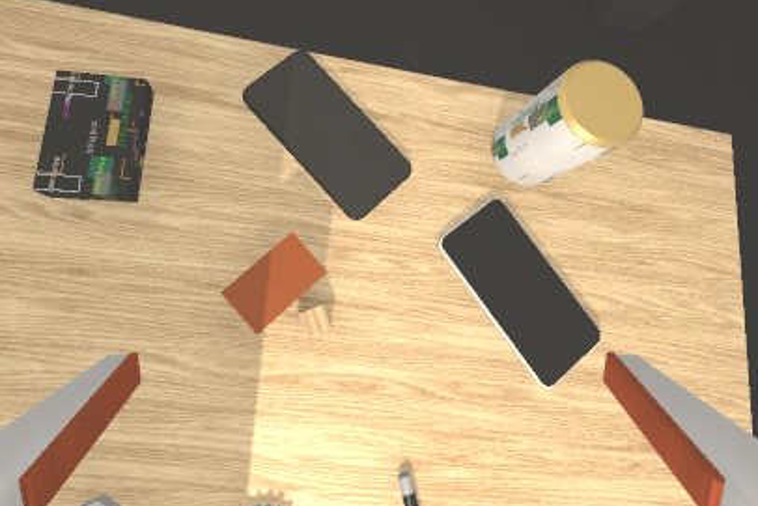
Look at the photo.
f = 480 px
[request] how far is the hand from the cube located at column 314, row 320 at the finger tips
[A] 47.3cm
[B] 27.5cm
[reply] B
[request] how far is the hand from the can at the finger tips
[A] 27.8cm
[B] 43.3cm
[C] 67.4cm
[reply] A
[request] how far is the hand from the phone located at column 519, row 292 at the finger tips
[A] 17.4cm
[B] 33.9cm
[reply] B
